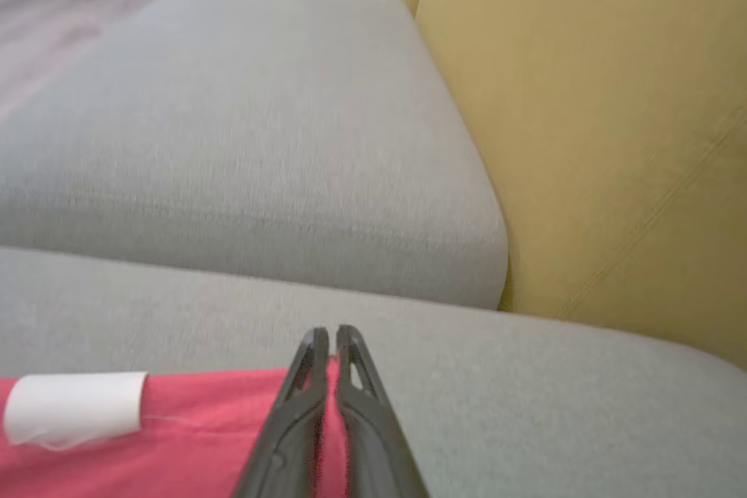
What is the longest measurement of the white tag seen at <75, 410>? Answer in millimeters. I make the white tag seen at <75, 410> about 53 millimeters.
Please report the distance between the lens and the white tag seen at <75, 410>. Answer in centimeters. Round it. The camera is 16 centimeters from the white tag seen at <75, 410>.
